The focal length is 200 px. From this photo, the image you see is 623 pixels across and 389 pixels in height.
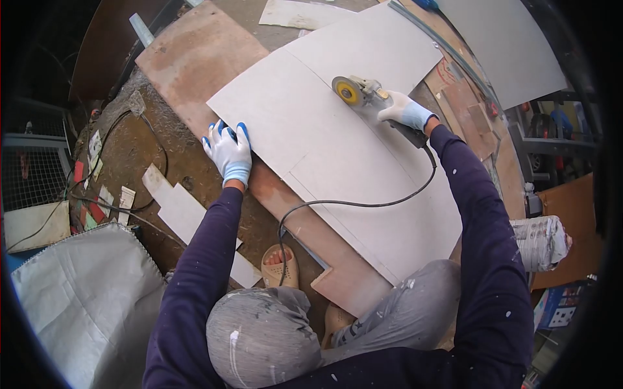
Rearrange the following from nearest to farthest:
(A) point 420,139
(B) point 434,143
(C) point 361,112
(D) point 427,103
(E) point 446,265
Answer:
(E) point 446,265 → (B) point 434,143 → (A) point 420,139 → (C) point 361,112 → (D) point 427,103

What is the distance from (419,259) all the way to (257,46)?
83.5 centimetres

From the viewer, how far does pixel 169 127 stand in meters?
0.54

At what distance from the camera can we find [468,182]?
0.857 feet

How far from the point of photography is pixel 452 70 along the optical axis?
61.6 centimetres

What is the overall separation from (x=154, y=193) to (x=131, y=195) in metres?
0.12

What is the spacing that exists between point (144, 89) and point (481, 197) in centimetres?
102.7

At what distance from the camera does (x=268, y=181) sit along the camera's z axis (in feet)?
1.60

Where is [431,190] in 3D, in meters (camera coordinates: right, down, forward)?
(0.417, 0.004, 0.560)

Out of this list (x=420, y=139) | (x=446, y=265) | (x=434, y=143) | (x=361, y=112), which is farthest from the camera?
(x=361, y=112)

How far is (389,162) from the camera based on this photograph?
1.745 ft

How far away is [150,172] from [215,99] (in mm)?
358

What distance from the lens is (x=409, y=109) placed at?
1.273ft

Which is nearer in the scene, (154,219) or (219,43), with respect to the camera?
(219,43)

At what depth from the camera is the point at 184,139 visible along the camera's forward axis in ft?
1.80

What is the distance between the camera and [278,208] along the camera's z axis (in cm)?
49.6

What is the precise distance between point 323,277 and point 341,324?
22.9cm

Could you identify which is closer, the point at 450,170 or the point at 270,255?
the point at 450,170

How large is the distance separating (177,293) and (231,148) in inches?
12.59

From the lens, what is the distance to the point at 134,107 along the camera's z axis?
511 mm

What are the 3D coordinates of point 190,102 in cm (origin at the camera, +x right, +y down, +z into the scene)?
(-32.2, -24.5, 45.9)

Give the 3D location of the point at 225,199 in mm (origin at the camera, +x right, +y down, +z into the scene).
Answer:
(-155, 19, 370)

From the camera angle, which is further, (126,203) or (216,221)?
(126,203)
